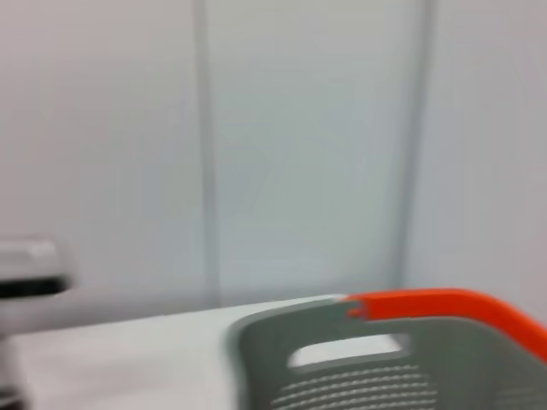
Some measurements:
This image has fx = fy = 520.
Q1. Taking point (241, 338) as the closer one, how much farther is point (317, 136)? I need it in centimeters. A rough figure will do.
A1. 33 cm

Q2. What is the distance between point (244, 219) and point (457, 97), measured point to point? I need it in centimeters. A rough figure will do.
A2. 32 cm

Q3. Measure how far point (317, 136) and point (120, 267) are from each other. I need it in centimeters. A rough figure will do.
A3. 33 cm

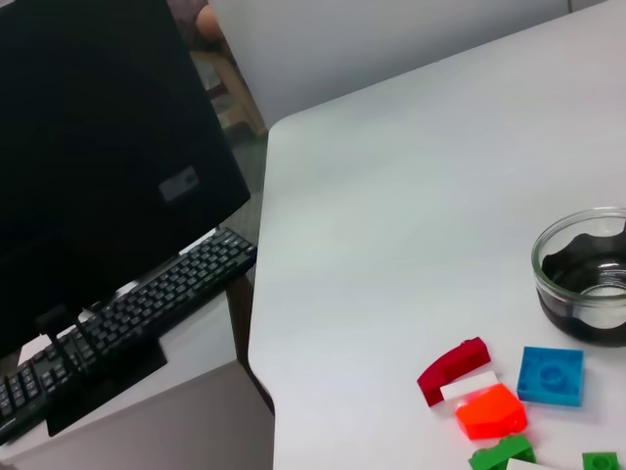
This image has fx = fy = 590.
Q4. Taking point (314, 437) as the closer one, how much farther is point (117, 288)? I need it in centimeters. A rough figure will do.
A4. 43 cm

Q5. What is the distance between point (576, 192) and point (322, 55), measured point to point? I need it in centimeters. A rough figure will do.
A5. 40 cm

Q6. Measure how far point (30, 121) and point (117, 288) are from each other. I need it in centimeters. A rough figure will do.
A6. 25 cm

